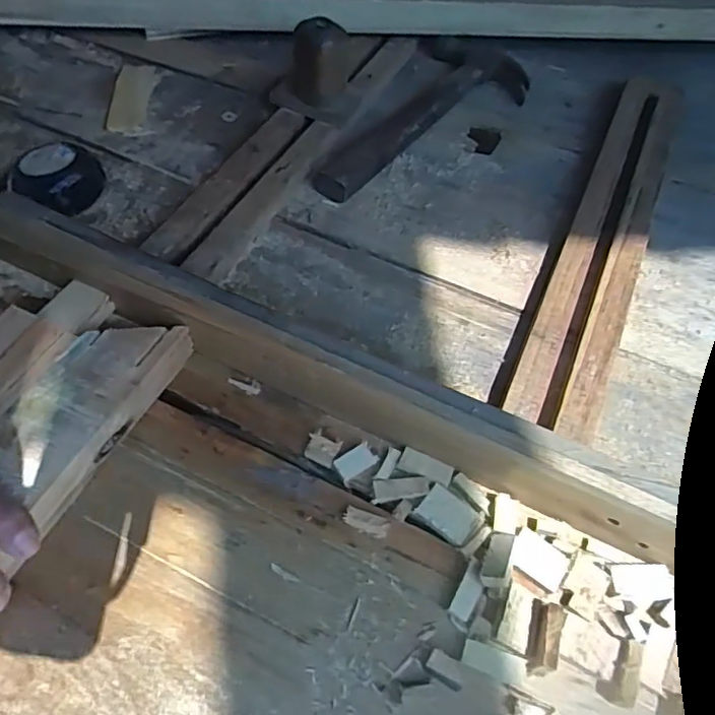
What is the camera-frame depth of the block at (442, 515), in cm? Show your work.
Edges: (422, 499), (475, 534)
Real size parallel to the image plane: about 3.6 cm
Size in the image = sqrt((475 - 422)^2 + (534 - 499)^2) = 64 px
Focal length: about 580 px
Distance = focal length * real size / size in the image = 580 * 3.6 / 64 = 32.6 cm
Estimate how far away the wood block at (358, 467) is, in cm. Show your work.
Edges: (338, 476), (374, 452)
Real size parallel to the image plane: about 2.6 cm
Size in the image = sqrt((374 - 338)^2 + (476 - 452)^2) = 43 px
Distance = focal length * real size / size in the image = 580 * 2.6 / 43 = 35.1 cm
